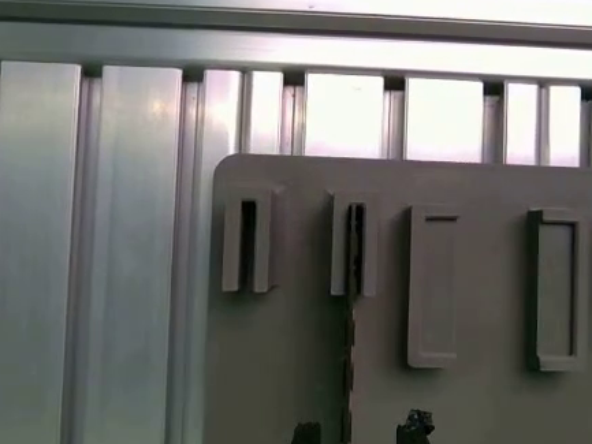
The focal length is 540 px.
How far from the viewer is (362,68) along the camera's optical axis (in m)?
0.210

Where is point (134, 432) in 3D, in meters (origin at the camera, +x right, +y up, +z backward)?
(-0.061, -0.080, -0.210)

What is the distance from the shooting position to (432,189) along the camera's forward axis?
20.2 centimetres

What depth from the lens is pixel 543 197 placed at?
202 mm

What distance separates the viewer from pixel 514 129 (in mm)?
209

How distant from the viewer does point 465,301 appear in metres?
0.201

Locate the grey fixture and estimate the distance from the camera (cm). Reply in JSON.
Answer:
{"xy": [503, 431], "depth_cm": 19.9}

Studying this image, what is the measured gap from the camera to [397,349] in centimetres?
20.1

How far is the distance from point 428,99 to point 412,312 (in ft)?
0.273

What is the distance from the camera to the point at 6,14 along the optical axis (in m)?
0.214

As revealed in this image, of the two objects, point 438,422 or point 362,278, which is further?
point 438,422

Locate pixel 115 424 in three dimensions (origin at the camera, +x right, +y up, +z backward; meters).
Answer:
(-0.069, -0.077, -0.210)

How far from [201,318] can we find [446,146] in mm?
115

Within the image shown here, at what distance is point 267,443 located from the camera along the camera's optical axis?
20.2 cm

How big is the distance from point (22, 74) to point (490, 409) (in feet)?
0.721

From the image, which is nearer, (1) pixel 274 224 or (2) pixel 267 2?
(1) pixel 274 224
